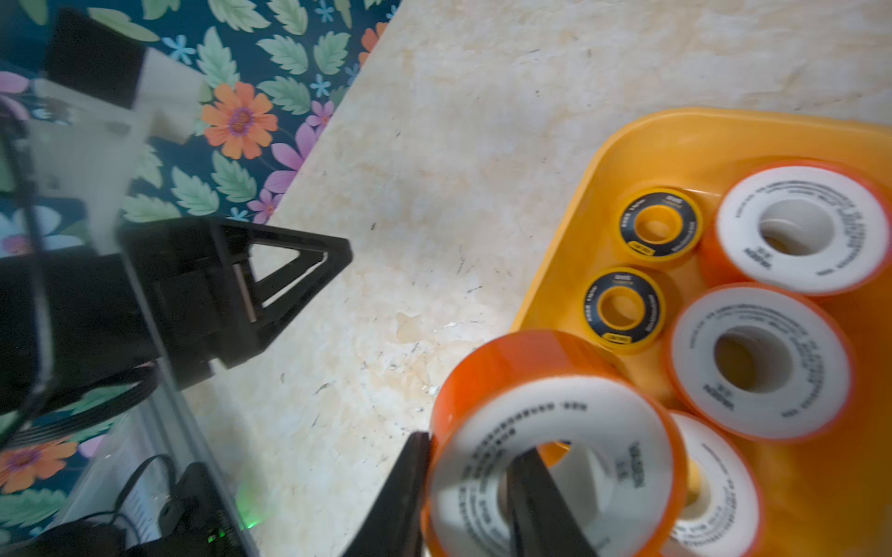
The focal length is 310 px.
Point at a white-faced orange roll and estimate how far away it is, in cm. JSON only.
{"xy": [797, 235], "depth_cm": 17.8}
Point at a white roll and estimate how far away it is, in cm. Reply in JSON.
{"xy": [794, 397], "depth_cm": 14.5}
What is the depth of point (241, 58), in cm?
44.0
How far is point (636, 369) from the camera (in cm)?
21.3
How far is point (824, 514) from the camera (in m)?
0.159
